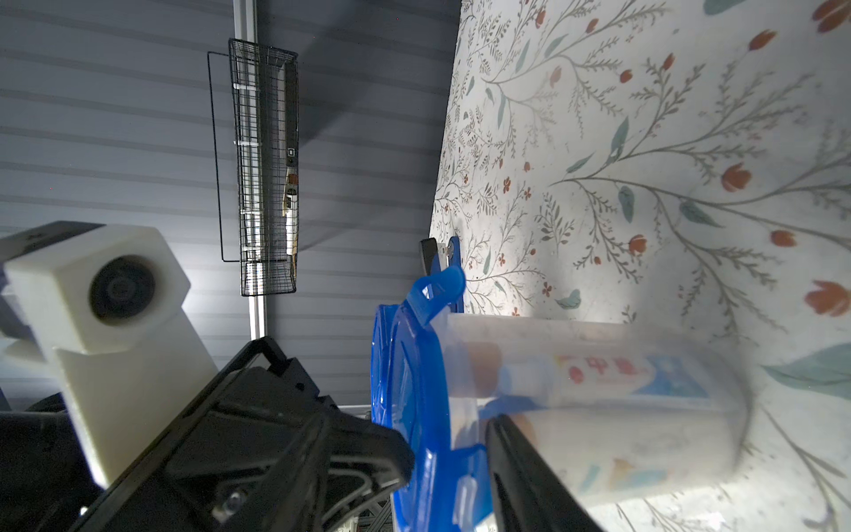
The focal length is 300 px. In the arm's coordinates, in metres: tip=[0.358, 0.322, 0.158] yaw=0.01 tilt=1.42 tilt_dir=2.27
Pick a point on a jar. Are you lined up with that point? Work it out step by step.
Jar: at (599, 414)
Going straight down, the gripper lands at: (626, 427)
Error right in the picture ≈ -0.002 m
Error up in the picture ≈ 0.004 m
Picture right, in the arm's axes = (cos(yaw), sin(yaw)) = (cos(0.01), sin(0.01)) = (1.000, 0.010)
Picture up, in the arm's axes = (-sin(yaw), cos(yaw)) = (-0.010, 1.000)
Move = error right × picture right + error up × picture up = -0.002 × (1.000, 0.010) + 0.004 × (-0.010, 1.000) = (-0.002, 0.004) m
Target = tip + move = (0.358, 0.322) + (-0.002, 0.004) = (0.356, 0.326) m
Length of the move = √((-0.002)² + 0.004²) = 0.004 m
Lined up (within 0.02 m)? 0.004 < 0.02, so yes
